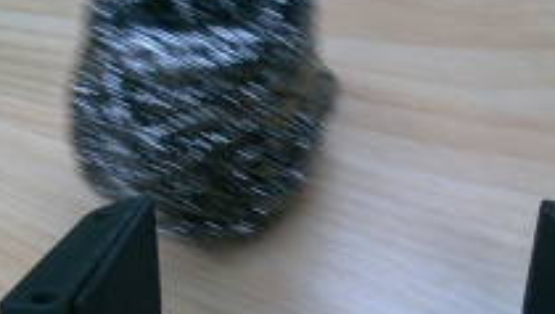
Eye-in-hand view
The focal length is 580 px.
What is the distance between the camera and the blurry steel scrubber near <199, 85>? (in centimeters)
It's about 10.8 cm away.
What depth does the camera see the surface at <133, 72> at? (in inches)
That's 4.3 in.
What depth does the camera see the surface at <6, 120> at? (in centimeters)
Roughly 17.1 cm.
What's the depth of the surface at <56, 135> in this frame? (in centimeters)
Estimated at 16.6 cm.
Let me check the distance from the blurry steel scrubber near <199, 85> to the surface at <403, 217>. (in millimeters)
The distance is about 64 mm.
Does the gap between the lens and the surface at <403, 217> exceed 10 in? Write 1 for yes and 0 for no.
0
